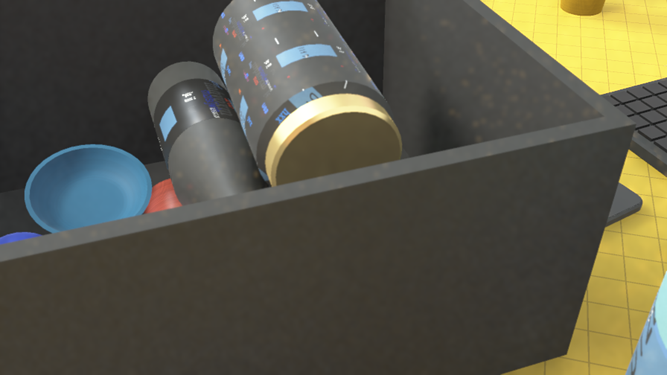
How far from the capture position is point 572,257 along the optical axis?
14.32 inches

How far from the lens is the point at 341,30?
56.8 cm

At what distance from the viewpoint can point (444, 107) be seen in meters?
0.495

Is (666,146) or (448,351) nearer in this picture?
(448,351)

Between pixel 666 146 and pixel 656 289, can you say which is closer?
pixel 656 289

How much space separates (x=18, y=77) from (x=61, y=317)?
0.294 meters

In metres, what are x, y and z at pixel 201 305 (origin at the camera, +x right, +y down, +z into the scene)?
(-0.058, 0.052, 0.298)

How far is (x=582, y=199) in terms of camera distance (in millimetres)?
337

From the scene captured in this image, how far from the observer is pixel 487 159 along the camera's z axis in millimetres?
301

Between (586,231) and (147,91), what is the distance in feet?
1.164

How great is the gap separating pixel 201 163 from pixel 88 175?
0.131 metres

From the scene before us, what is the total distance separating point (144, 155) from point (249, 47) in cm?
23.0

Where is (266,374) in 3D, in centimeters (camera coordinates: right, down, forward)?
(-3.4, 9.4, 34.1)

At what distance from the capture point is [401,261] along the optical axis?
0.323 meters

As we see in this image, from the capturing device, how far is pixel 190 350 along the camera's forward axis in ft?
1.027

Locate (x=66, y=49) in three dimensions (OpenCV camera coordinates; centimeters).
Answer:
(-19.9, -10.3, 50.6)

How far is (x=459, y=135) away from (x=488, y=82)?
64 millimetres

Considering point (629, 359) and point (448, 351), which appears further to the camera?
point (629, 359)

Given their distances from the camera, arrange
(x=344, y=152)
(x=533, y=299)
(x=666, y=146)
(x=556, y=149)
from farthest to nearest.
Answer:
(x=666, y=146) > (x=533, y=299) > (x=344, y=152) > (x=556, y=149)

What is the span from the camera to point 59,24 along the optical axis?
49.4cm

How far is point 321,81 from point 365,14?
0.801 ft

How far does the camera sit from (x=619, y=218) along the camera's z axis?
516mm

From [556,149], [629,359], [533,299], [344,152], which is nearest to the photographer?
[556,149]
